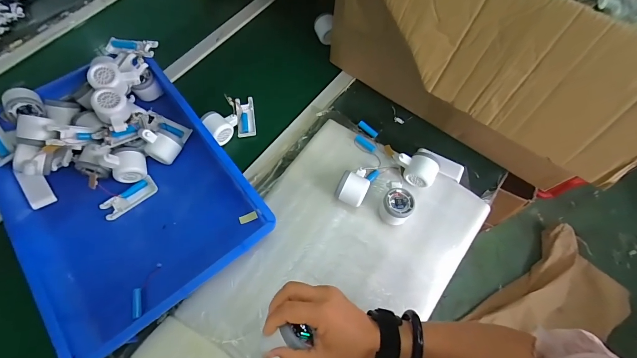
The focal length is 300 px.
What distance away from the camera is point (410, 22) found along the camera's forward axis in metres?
0.492

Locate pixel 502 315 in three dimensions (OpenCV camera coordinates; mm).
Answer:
(707, 526, 1169)

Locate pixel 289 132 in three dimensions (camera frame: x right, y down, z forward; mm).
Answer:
(-65, -103, 683)

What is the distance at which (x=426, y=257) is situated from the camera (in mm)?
570

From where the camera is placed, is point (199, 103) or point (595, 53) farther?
point (199, 103)

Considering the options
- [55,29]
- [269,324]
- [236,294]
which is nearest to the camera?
[269,324]

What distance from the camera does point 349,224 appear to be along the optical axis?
589 millimetres

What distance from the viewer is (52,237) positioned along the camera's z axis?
0.566m

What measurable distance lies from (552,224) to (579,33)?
44.24 inches

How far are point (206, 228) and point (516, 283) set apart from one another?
3.909ft

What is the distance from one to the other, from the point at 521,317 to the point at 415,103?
0.998m

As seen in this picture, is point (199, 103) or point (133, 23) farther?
point (133, 23)

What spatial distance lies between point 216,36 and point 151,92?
23.6 cm

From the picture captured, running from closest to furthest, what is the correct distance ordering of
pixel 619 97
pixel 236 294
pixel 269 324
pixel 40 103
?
pixel 269 324, pixel 619 97, pixel 236 294, pixel 40 103

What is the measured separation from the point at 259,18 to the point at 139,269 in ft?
2.148

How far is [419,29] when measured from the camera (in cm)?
49.1

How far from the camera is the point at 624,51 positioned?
383 millimetres

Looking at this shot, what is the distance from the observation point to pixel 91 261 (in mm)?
557

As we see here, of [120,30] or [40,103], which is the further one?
[120,30]

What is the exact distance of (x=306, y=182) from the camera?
622mm

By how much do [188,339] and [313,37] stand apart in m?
0.709

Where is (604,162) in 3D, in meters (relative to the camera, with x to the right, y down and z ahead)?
(0.423, -0.024, 0.450)

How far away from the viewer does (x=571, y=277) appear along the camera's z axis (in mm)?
1145
